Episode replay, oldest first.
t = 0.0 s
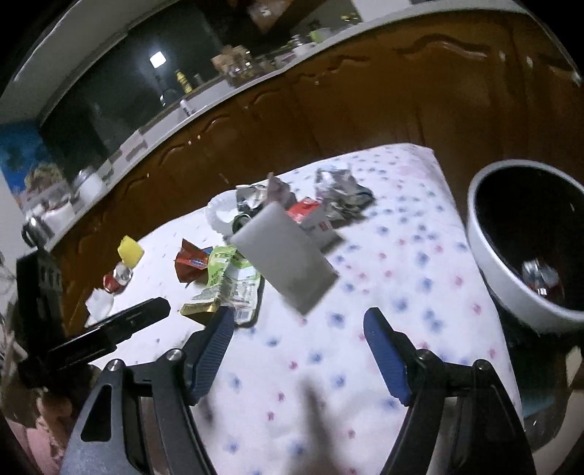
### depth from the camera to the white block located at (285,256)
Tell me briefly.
18.1 centimetres or so.

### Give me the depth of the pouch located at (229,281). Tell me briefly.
Close to 24.2 centimetres.

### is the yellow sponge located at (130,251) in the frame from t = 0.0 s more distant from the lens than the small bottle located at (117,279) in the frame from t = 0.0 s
Yep

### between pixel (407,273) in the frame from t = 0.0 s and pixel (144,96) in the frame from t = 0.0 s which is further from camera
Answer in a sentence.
The more distant is pixel (144,96) in the frame from t = 0.0 s.

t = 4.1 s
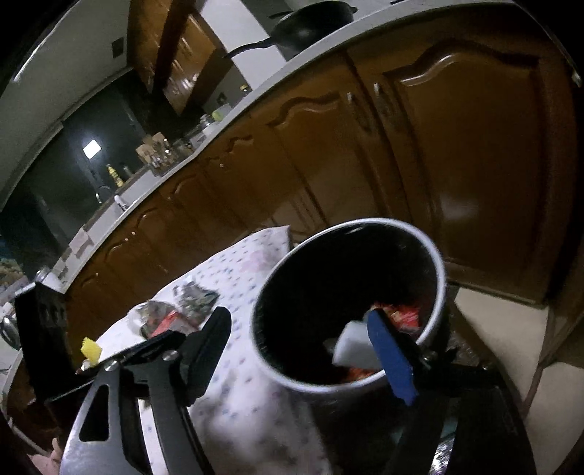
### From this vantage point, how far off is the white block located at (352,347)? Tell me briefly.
Roughly 21.8 centimetres from the viewpoint.

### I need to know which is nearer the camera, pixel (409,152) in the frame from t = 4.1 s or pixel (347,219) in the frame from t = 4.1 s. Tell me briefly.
Should be pixel (409,152) in the frame from t = 4.1 s.

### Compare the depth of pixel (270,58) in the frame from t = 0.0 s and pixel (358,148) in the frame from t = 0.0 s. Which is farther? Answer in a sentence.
Pixel (270,58) in the frame from t = 0.0 s is the farther one.

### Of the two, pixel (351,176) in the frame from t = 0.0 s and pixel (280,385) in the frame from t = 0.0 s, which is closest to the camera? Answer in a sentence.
Pixel (280,385) in the frame from t = 0.0 s is nearer.

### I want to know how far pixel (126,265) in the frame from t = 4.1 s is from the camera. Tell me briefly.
Somewhere near 124.5 centimetres.

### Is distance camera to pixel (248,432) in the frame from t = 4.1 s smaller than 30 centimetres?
Yep

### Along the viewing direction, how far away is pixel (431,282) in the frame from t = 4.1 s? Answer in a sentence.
The camera is 19.3 centimetres from pixel (431,282) in the frame from t = 4.1 s.

